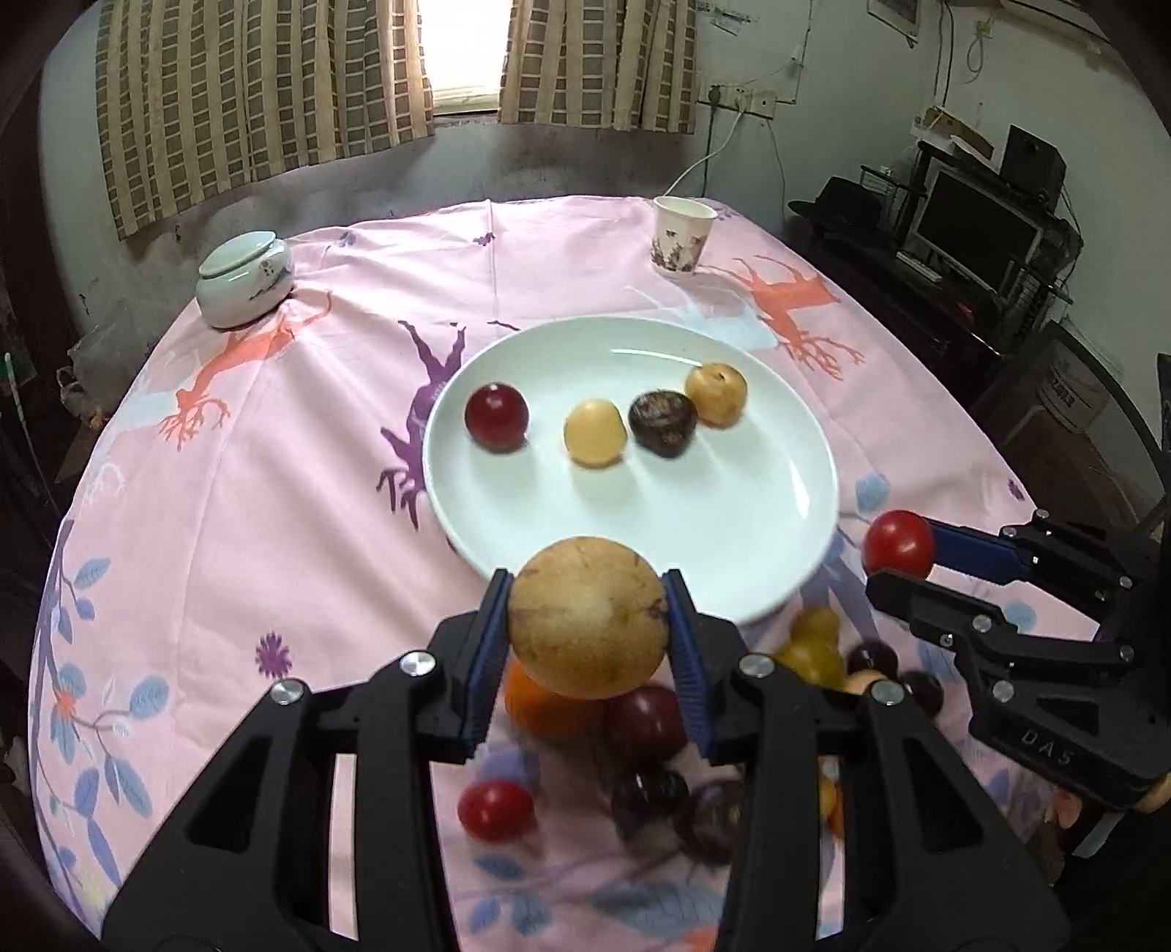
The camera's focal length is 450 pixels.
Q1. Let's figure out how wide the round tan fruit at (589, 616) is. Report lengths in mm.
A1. It's about 37 millimeters across.

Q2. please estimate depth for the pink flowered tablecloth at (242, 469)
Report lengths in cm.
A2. Around 26.3 centimeters.

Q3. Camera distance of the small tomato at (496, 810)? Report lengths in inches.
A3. About 5.4 inches.

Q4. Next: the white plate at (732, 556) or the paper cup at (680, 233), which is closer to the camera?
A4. The white plate.

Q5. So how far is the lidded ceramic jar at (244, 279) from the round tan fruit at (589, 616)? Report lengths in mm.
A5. Around 526 millimeters.

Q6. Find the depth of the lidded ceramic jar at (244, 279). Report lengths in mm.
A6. I'd say 364 millimeters.

